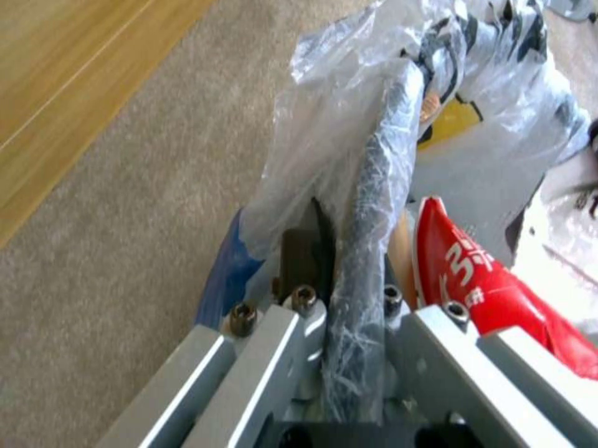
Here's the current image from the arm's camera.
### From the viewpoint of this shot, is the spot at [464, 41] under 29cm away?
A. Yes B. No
A.

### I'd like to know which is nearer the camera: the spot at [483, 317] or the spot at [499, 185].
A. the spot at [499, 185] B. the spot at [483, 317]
B.

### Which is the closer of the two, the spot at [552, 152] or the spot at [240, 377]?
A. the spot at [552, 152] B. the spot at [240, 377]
B.

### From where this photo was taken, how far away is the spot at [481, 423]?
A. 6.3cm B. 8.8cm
A.

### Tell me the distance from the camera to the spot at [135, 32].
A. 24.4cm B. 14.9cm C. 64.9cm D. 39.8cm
D.

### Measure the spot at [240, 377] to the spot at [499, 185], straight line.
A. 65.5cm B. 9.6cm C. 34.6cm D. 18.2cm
D.

